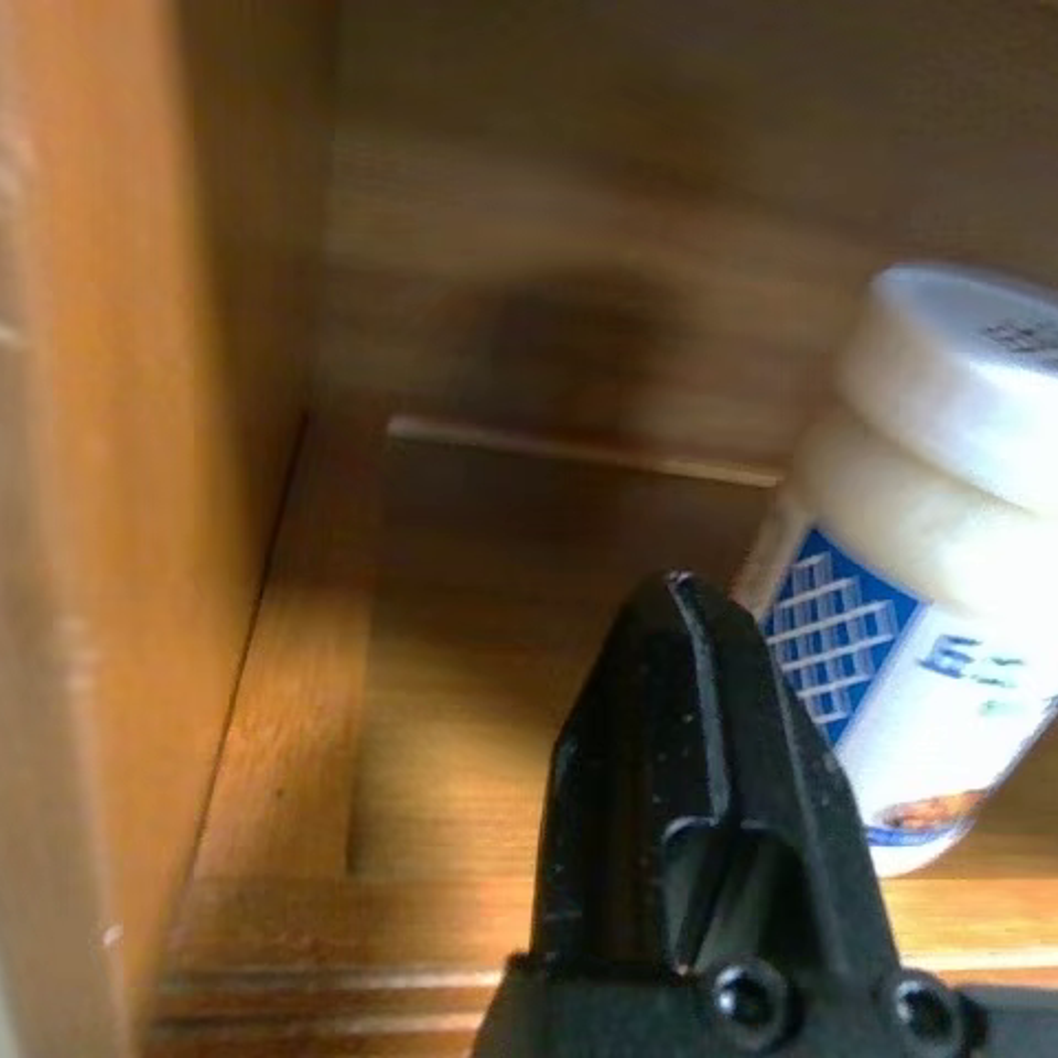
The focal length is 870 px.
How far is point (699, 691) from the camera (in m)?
0.079
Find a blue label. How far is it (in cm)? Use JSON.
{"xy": [834, 622], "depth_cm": 14.1}
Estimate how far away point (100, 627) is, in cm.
7.3
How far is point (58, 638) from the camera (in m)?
0.069
